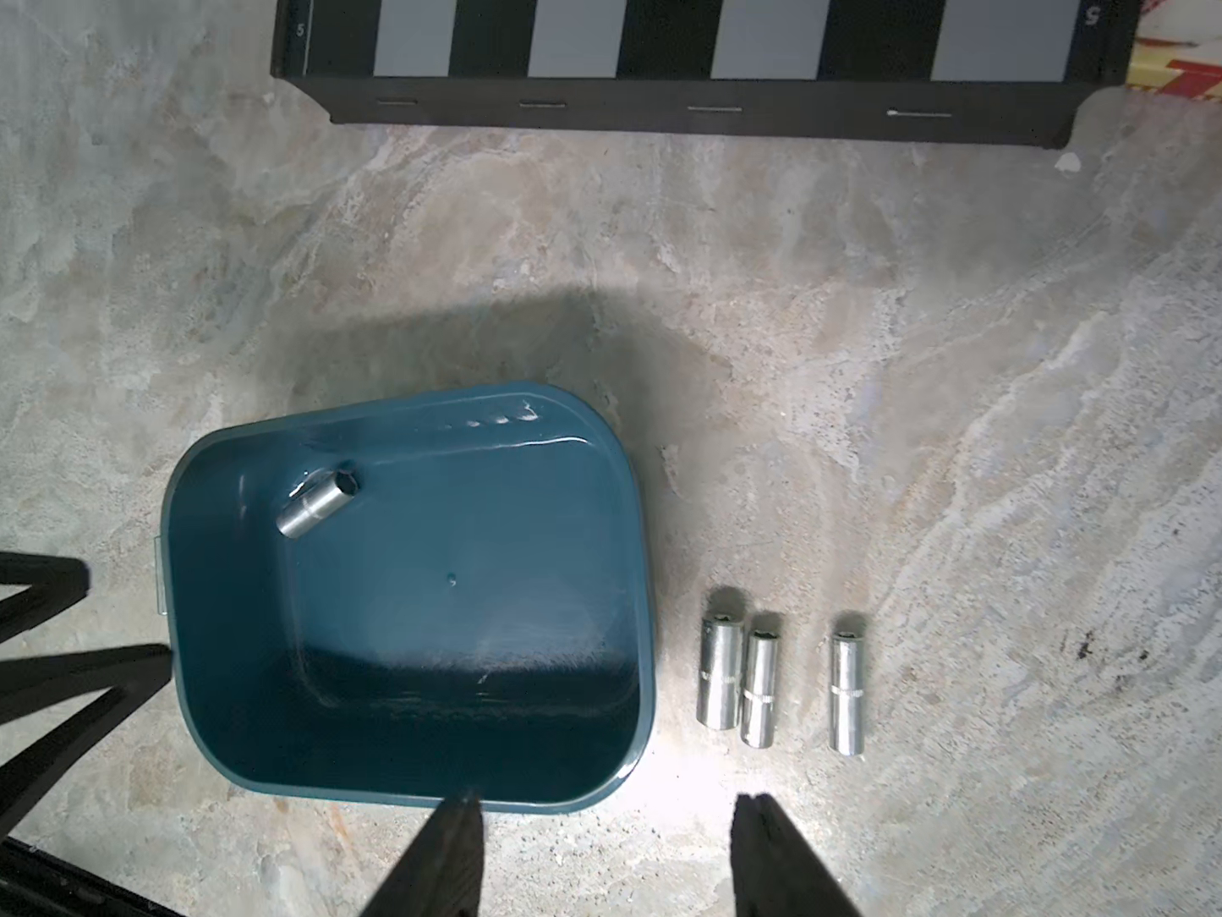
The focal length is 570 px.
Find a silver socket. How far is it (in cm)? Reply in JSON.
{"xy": [721, 632], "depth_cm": 25.4}
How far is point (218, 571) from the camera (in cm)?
29.6
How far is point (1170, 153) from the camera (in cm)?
21.3
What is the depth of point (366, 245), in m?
0.302
